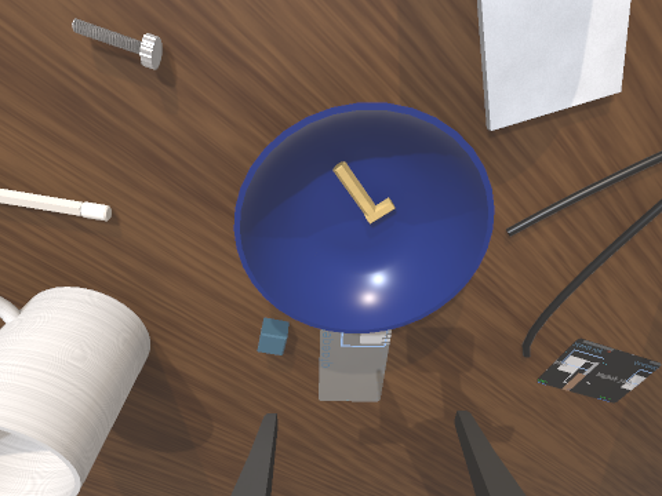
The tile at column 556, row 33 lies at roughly 7 inches from the camera.
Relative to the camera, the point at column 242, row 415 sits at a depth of 13 inches.
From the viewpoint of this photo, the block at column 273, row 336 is 10 inches away.
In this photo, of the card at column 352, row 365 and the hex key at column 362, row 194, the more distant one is the card.
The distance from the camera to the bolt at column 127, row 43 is 7 inches.
